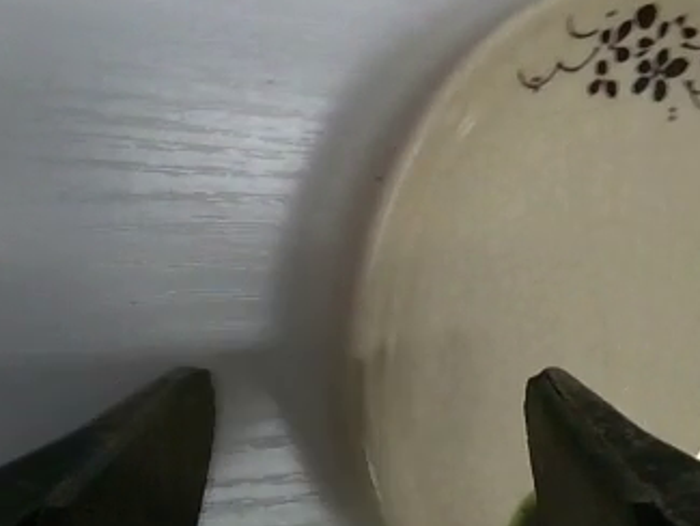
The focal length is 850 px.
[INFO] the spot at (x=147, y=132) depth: 144 millimeters
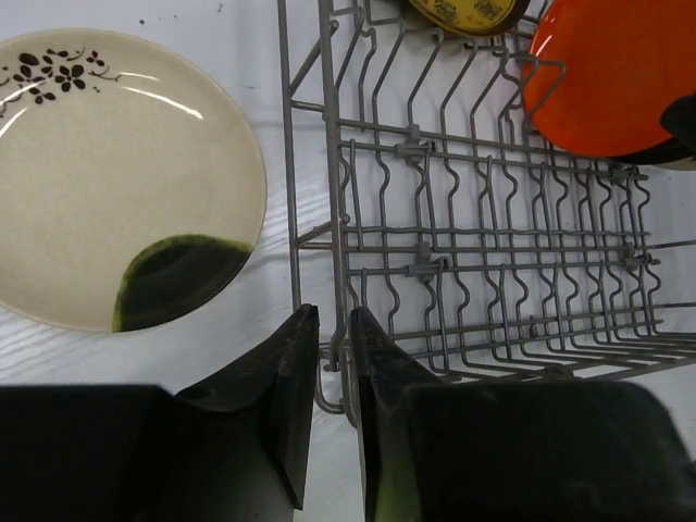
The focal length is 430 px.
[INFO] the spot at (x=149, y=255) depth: 221 millimeters
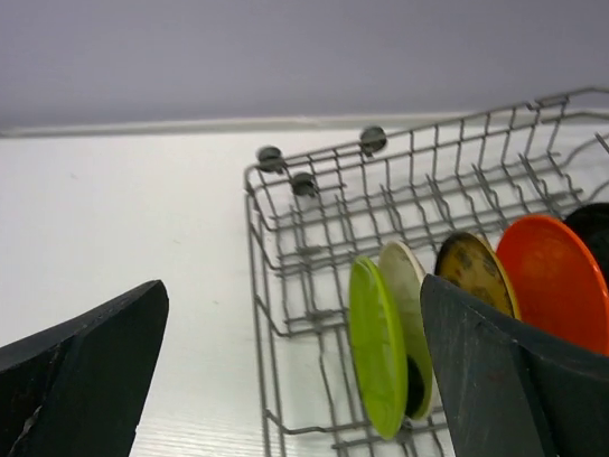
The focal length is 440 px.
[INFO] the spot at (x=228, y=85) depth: 641 millimeters
